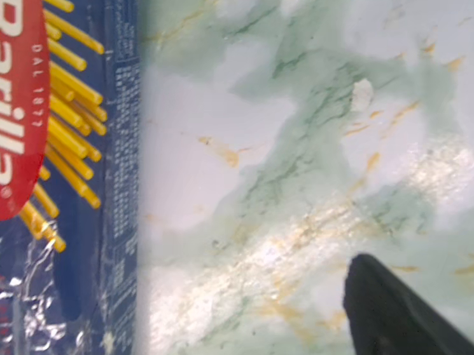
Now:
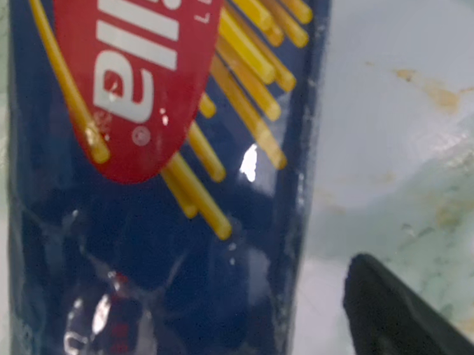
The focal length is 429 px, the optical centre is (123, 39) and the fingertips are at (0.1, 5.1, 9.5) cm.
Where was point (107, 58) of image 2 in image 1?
out of view
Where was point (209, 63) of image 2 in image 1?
[43, 149]
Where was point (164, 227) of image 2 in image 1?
[23, 245]
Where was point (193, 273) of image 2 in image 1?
[44, 273]
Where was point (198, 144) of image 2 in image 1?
[40, 195]
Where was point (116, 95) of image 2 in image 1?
out of view
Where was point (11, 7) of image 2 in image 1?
out of view
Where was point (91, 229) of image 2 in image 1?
out of view
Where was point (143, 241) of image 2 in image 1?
[11, 254]
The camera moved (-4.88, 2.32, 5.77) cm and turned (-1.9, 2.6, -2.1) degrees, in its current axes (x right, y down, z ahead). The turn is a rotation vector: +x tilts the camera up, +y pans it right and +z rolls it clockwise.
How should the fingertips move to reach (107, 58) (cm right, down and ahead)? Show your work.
In image 1: out of view, so can't triangulate
Estimated depth ≈ 8.0 cm
Right of the camera = (x − centre x) × depth ÷ focal length = (107 − 123) × 8.0 ÷ 429 = -0.3 cm
Down from the camera = (y − centre y) × depth ÷ focal length = (58 − 39) × 8.0 ÷ 429 = 0.4 cm
Offset = (right, down, depth) − fingertips = (-0.3, 0.4, 8.0) − (0.1, 5.1, 9.5) = (-0.4, -4.7, -1.5) cm
Between the fingers? no
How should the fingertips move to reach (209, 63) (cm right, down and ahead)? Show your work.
In image 1: (43, 149)
Lens distortion: small
Without the rotation = (43, 149) rotated by (1.9, -2.6, 2.1) degrees = (20, 132)
Shift in x = 20 − 209 = -189 px
Pixels from centre = 20 − 123 = -103 px
Depth = (focal length × move right − pixels from centre × move ahead) ÷ shift = (429 × (-4.88) − (-103) × 5.77) ÷ (-189) = (-2093.52 − (-594.31)) ÷ (-189) = -1499.21 ÷ (-189) = 7.9 cm
Right of the camera = (x − centre x) × depth ÷ focal length = (209 − 123) × 7.9 ÷ 429 = 1.6 cm
Down from the camera = (y − centre y) × depth ÷ focal length = (63 − 39) × 7.9 ÷ 429 = 0.4 cm
Offset = (right, down, depth) − fingertips = (1.6, 0.4, 7.9) − (0.1, 5.1, 9.5) = (1.5, -4.7, -1.6) cm
Between the fingers? no
